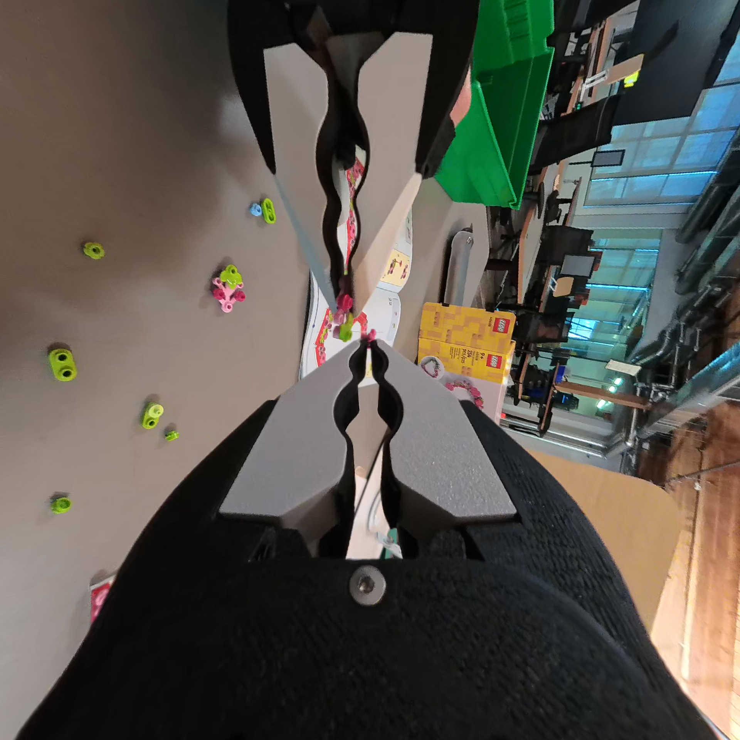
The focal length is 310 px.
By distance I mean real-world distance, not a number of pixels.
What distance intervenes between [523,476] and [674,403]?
6.352 metres

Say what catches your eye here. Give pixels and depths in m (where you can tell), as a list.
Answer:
- instruction booklet [394, 268]
- yellow box [465, 340]: 0.476 m

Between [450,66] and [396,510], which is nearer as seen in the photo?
[396,510]

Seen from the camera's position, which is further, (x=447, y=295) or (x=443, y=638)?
(x=447, y=295)

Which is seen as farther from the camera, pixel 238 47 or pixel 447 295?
pixel 447 295

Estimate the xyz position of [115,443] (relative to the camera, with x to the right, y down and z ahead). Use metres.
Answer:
(-0.145, 0.042, 0.177)

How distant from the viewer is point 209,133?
0.183 m

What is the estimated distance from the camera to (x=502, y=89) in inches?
18.23

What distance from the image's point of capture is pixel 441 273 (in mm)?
543

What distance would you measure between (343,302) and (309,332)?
15.5 cm

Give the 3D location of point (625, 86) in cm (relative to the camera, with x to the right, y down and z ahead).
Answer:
(331.9, -367.9, 403.5)

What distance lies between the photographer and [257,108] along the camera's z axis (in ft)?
0.403

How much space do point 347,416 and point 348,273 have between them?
0.066 meters

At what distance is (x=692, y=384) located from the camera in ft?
13.713

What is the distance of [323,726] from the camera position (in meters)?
0.038

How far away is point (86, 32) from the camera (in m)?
0.133

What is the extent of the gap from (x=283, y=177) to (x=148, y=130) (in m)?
0.093

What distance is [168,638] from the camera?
45mm
